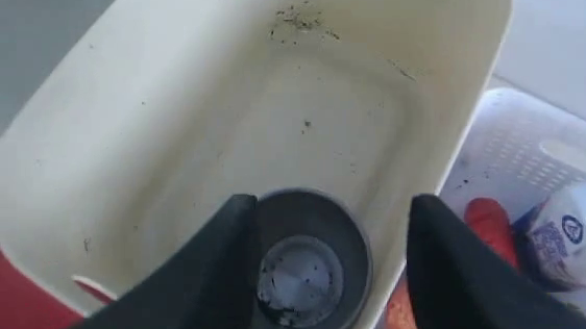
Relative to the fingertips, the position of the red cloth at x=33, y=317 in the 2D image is lower.
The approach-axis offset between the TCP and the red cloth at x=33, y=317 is 146 mm.
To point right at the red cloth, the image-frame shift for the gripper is down.
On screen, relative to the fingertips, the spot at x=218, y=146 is higher.
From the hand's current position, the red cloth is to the left.
